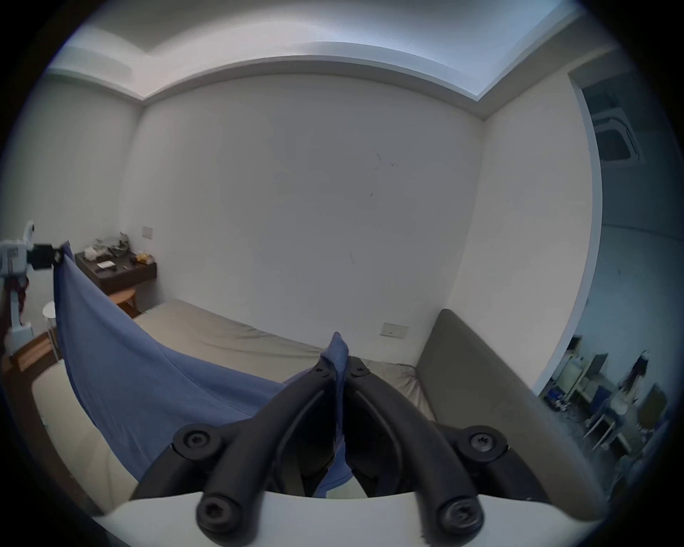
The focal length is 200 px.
Query: Say which is more distant from the camera: the surface at x=416, y=189 or the surface at x=369, y=301.
Result: The surface at x=369, y=301
Query: Depth estimate for the surface at x=255, y=348, please.
Result: 112.8 cm
Query: Using depth, how far is the surface at x=416, y=189 from the surface at x=289, y=126?
Result: 87.3 cm
Query: How far away from the viewer does the surface at x=174, y=207 sit?
Result: 117.9 cm
Query: Give me the depth of the surface at x=190, y=334.
Result: 101.0 cm
Query: What distance is the surface at x=289, y=126 from the camera at?
Result: 102.0 cm
